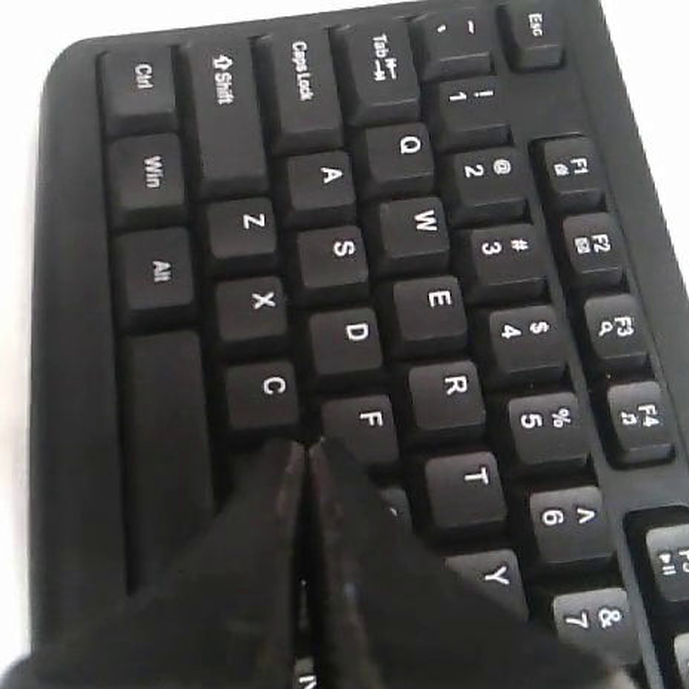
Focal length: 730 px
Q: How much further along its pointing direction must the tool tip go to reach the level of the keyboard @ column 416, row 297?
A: Ignoring sideways offset, the keyboard @ column 416, row 297 is ahead of the fingertips along the approach axis by 4.9 centimetres.
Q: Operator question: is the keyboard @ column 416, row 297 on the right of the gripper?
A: Yes
